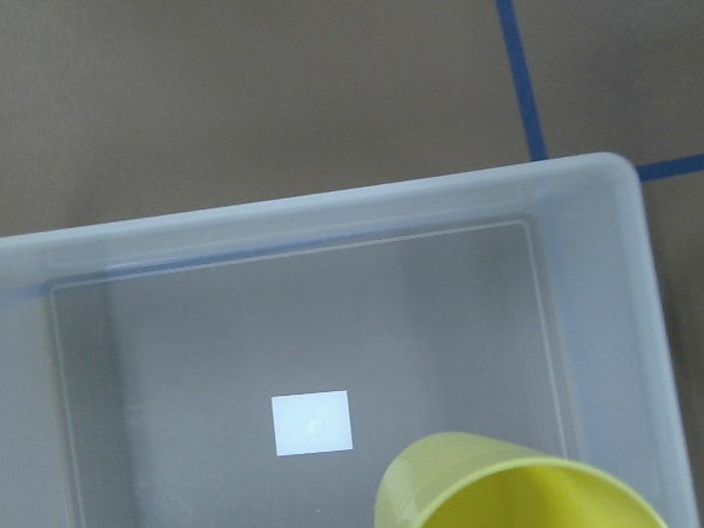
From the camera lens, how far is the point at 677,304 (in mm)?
333

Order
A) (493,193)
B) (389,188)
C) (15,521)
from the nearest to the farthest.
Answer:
(389,188) < (493,193) < (15,521)

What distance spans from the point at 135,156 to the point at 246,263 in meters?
0.092

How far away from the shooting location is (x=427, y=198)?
260 millimetres

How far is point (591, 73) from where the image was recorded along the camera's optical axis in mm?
339

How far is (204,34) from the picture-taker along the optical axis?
0.338 meters

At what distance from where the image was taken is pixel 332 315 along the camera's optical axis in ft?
1.084

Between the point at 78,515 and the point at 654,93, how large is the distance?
42.1 centimetres

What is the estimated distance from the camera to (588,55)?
1.114ft

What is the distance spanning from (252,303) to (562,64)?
0.232 m

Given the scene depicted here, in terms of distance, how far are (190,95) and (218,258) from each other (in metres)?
0.099

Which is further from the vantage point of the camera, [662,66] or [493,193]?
[662,66]

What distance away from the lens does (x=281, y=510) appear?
32.4 cm

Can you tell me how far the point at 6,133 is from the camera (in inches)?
13.17

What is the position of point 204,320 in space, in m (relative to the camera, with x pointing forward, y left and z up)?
(0.329, 0.087, -0.033)

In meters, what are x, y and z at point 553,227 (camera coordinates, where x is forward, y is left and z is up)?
(0.331, -0.117, 0.021)

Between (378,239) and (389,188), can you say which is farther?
(378,239)

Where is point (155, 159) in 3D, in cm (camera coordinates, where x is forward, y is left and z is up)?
(33.4, 11.6, 6.2)

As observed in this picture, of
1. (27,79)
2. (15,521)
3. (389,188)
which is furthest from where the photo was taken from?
(27,79)

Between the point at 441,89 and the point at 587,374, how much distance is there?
7.25 inches

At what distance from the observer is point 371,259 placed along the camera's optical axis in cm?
33.2

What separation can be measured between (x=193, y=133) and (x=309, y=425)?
0.609 ft
